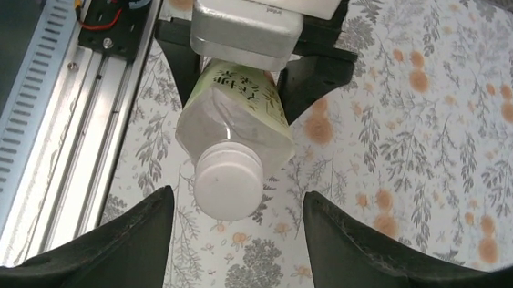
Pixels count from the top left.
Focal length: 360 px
Input: Keeping the whitish bottle cap seen at (229, 183) where it is, which way must the metal rail seen at (58, 117) be moved to reach it, right or left?
Output: right
Input: to bring the metal rail seen at (58, 117) to the whitish bottle cap seen at (229, 183), closer to camera or farther from camera?
Output: closer
Input: Regarding the picture, is the metal rail seen at (58, 117) down or up from the whitish bottle cap seen at (229, 183)?
Output: up
